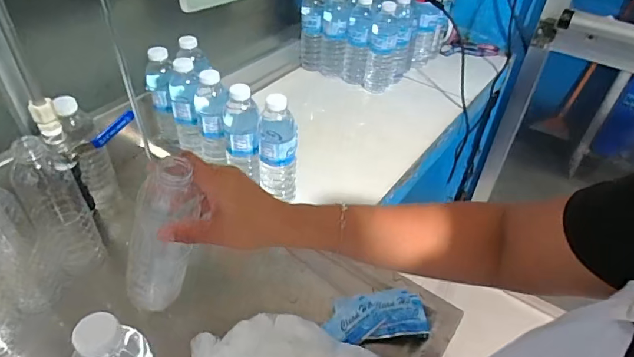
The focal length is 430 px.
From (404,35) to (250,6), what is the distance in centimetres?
39.6

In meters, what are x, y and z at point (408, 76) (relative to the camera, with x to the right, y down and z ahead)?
(0.228, -0.254, 1.075)

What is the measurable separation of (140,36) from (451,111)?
2.597ft

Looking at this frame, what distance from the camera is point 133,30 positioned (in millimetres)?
1045

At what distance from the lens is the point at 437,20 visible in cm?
105.0

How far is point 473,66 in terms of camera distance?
1196 mm

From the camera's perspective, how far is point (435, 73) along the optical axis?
44.09 inches

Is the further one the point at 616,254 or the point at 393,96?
the point at 393,96

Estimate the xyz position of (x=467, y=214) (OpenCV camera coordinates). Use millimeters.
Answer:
(143, 34, 407)

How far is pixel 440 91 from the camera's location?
104.2 centimetres

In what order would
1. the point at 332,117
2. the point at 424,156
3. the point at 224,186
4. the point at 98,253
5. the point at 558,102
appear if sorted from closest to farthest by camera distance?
the point at 224,186
the point at 98,253
the point at 424,156
the point at 332,117
the point at 558,102

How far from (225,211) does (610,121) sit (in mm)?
2245

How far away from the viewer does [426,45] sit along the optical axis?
112.8 centimetres

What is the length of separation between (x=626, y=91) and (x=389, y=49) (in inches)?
58.77

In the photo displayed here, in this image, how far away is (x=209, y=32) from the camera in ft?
3.624

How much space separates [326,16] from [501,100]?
24.21 inches

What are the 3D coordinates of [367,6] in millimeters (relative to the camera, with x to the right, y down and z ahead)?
(111, -374, 932)

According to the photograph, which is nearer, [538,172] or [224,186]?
[224,186]

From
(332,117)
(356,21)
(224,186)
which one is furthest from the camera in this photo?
(332,117)

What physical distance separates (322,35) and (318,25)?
0.028 metres

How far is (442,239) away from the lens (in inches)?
16.00

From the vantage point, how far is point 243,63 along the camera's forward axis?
1.197 m
